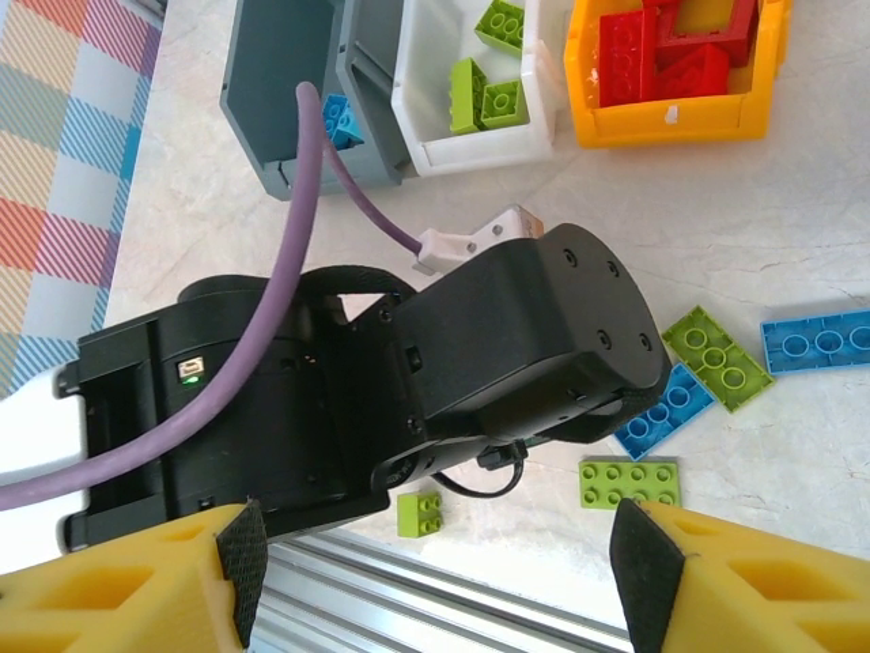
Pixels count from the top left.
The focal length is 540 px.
pointing at the red lego located at (x=627, y=46): required horizontal and vertical move
[m] Use a full sentence. The lateral and vertical move bringing the gripper in line with the red lego located at (x=627, y=46) is 0.134 metres right and 0.085 metres up.
how far r the fingers from the green lego located at (x=723, y=366)
[m] Use a full sentence. The distance separating the green lego located at (x=723, y=366) from the fingertips is 0.296 metres.
The blue lego located at (x=687, y=397) left of the gripper? no
How far does the hand have to reach forward to get level with the red lego located at (x=627, y=46)? [m] Use a full sentence. Along the gripper's pointing direction, the red lego located at (x=627, y=46) lies ahead of the fingertips by 0.346 metres.
Compute the depth of the blue lego located at (x=687, y=397) in camera coordinates. [m] Use a full sentence. Relative to the camera, the blue lego located at (x=687, y=397) sits at a depth of 0.336 metres.
